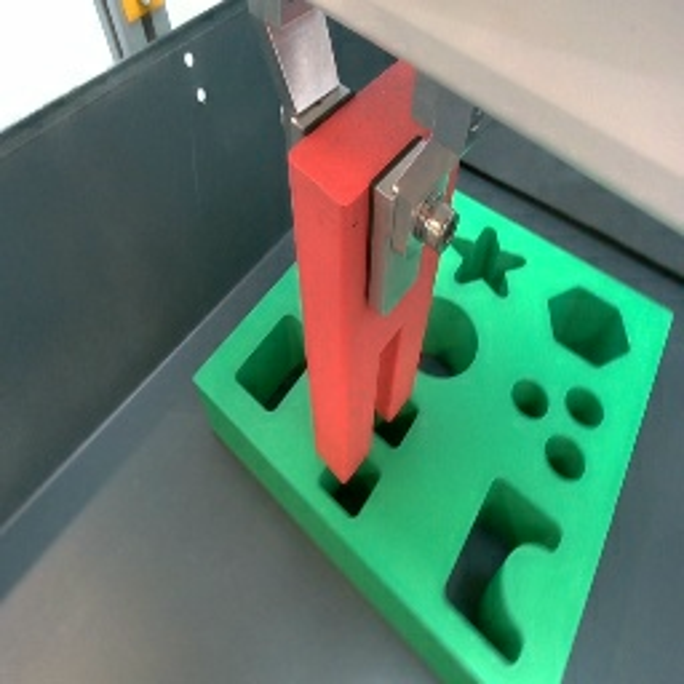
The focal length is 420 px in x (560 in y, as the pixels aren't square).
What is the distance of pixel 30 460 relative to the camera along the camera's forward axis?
0.274 metres

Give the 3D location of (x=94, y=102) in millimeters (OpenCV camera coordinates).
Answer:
(-146, -110, 252)

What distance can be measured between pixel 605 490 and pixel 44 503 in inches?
13.62

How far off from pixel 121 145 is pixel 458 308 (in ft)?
0.780

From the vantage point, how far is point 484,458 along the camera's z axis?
0.232 metres

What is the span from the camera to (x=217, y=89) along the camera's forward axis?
310 millimetres

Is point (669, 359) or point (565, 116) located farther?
point (669, 359)

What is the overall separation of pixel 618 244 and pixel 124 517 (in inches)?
17.13

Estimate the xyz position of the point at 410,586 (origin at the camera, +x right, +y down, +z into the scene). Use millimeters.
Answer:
(37, 89, 202)

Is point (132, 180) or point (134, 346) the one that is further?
point (134, 346)

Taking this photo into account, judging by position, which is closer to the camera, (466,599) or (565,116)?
(565,116)

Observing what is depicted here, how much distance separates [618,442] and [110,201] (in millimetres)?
330

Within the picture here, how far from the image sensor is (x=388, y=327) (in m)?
0.168

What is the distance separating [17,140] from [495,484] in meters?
0.304

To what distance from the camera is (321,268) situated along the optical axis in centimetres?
12.6

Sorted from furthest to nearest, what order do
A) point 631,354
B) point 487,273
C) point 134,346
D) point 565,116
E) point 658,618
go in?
point 487,273 > point 134,346 > point 631,354 > point 658,618 > point 565,116

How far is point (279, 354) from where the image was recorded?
29.8cm

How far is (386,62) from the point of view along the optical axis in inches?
17.25

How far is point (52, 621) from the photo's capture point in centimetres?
24.3

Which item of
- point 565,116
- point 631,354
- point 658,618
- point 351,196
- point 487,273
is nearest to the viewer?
point 565,116

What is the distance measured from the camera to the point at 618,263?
1.207ft

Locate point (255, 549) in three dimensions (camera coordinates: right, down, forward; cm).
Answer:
(-5.0, 9.7, 26.0)

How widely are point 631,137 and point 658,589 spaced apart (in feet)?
0.881
